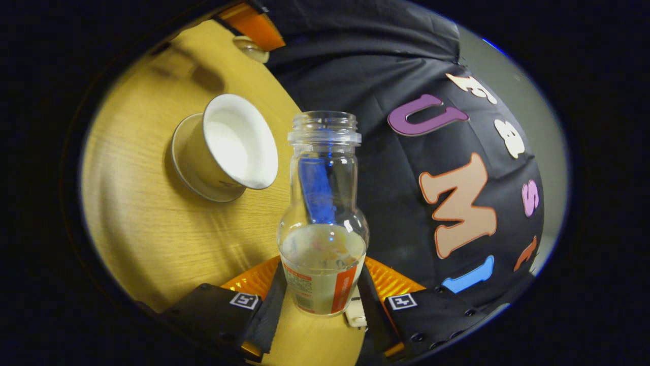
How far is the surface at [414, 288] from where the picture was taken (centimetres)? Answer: 7.7
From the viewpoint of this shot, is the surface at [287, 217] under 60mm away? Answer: nope
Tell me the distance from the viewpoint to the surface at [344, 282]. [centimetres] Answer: 8.6
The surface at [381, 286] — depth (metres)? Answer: 0.087
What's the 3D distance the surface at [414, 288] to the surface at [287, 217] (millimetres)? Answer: 102
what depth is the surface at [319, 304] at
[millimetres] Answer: 93
